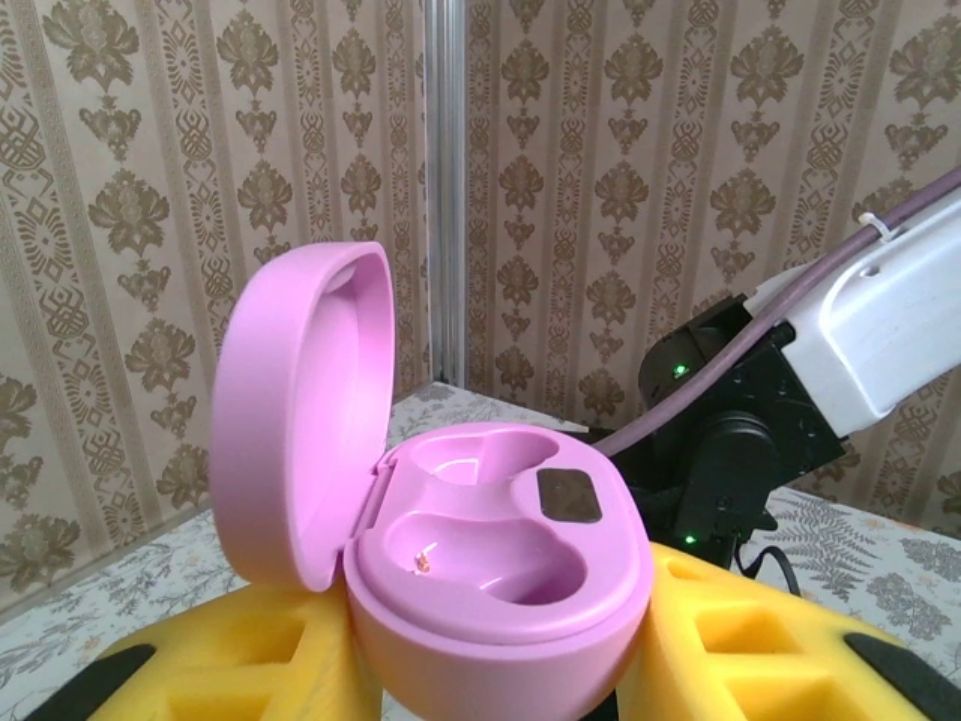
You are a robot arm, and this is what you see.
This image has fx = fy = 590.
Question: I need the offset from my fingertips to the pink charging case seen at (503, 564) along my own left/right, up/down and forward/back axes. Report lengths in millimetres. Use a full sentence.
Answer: For the tool tip to get to the pink charging case seen at (503, 564), move it 1 mm right, 14 mm up and 11 mm back.

